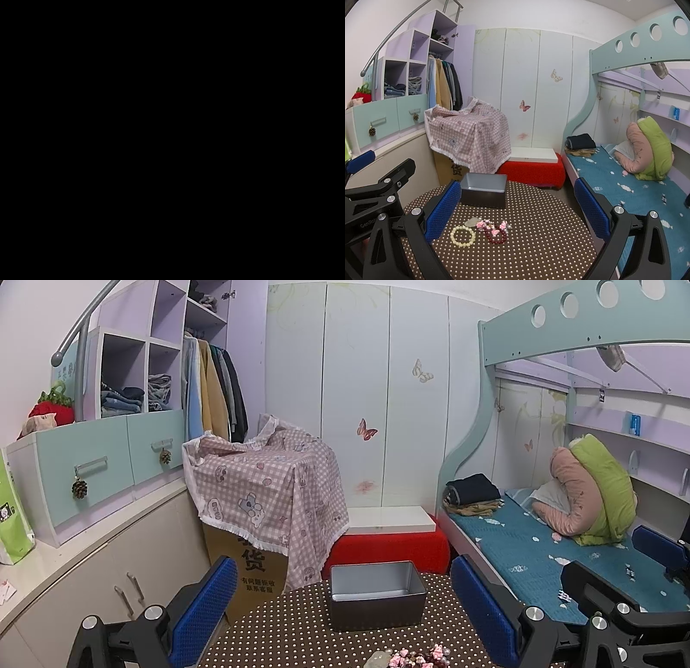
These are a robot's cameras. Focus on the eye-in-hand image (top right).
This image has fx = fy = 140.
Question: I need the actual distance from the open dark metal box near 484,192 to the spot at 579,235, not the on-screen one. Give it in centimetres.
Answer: 29.3 centimetres

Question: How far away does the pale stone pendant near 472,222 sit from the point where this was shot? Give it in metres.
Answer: 0.326 metres

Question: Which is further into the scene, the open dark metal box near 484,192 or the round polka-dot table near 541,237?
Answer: The open dark metal box

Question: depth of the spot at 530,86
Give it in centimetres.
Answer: 155.1 centimetres

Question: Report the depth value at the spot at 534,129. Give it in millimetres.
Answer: 1713 millimetres

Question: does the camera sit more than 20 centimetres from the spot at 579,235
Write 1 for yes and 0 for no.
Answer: 1

